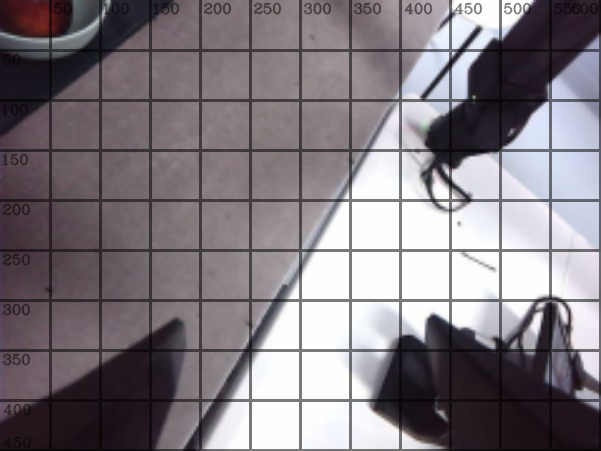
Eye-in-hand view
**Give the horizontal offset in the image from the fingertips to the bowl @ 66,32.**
Left by 202mm

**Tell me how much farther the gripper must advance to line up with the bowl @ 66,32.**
286mm

